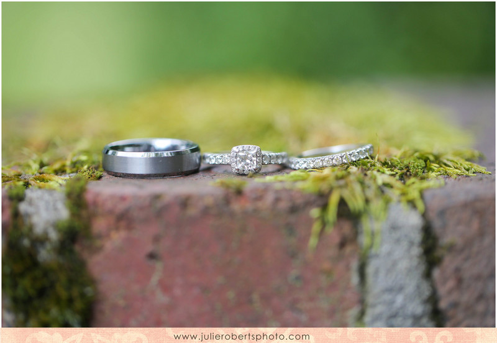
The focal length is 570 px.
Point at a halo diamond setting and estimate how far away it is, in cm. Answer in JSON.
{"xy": [246, 160], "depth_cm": 13.1}
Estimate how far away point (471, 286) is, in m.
0.119
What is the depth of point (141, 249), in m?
0.115
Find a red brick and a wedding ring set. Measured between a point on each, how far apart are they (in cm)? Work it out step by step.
Red brick: at (215, 256), depth ≈ 11.5 cm
Wedding ring set: at (191, 158), depth ≈ 13.4 cm
Difference across the image ≈ 2.1 cm
Depth difference = 13.4 − 11.5 = 1.9 cm
Distance = √(difference across the image² + depth difference²) = √(2.1² + 1.9²) = 2.8 cm
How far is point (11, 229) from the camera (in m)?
0.119
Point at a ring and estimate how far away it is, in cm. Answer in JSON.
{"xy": [151, 158], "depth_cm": 12.8}
